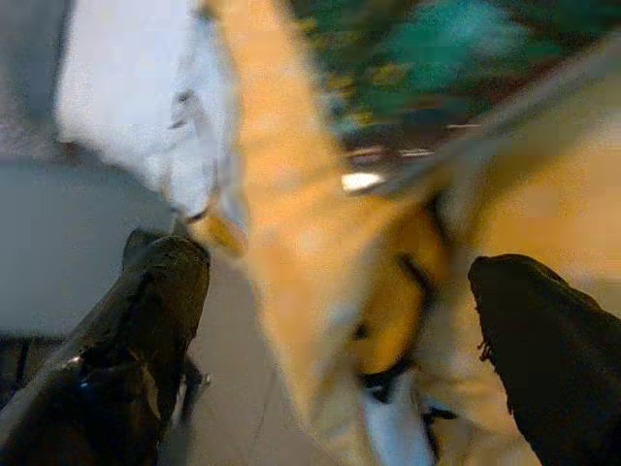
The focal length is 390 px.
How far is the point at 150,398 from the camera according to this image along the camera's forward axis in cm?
6.4

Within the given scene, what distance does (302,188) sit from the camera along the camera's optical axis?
0.508 ft

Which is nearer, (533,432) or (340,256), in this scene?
(533,432)

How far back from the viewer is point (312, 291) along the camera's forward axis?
0.471 ft

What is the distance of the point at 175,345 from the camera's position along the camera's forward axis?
76 millimetres

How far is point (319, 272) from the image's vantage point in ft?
0.465

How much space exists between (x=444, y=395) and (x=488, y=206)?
2.97 inches

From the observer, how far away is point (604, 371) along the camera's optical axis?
0.200ft

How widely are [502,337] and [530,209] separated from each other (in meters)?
0.046

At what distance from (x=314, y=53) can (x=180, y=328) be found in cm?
12.4

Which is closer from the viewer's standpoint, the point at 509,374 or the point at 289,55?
the point at 509,374

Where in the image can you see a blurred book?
(437,58)

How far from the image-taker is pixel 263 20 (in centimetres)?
17.9

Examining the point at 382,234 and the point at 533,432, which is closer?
the point at 533,432

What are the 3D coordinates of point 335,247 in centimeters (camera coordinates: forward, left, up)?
(13.9, -0.9, -0.6)

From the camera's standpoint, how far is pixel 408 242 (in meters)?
0.143

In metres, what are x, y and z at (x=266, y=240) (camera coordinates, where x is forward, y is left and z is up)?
(0.166, 0.019, -0.004)

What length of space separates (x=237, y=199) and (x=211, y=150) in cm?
8.2
